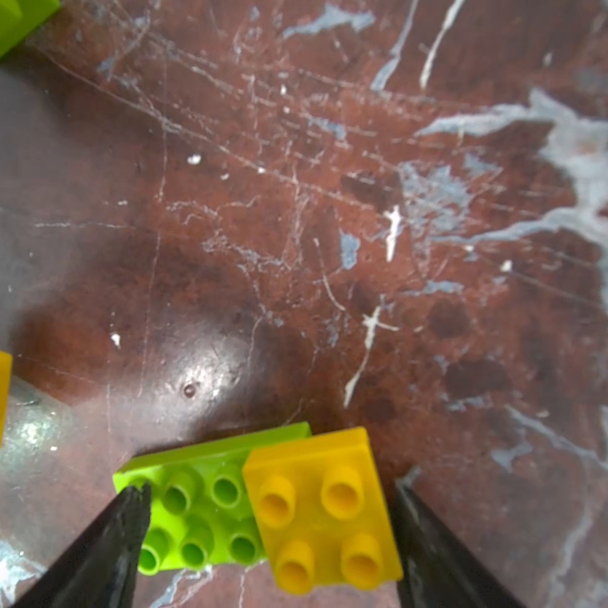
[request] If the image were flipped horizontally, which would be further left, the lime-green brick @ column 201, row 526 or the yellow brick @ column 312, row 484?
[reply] The yellow brick
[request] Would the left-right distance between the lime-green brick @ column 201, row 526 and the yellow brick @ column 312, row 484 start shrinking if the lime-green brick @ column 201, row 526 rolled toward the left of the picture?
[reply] No
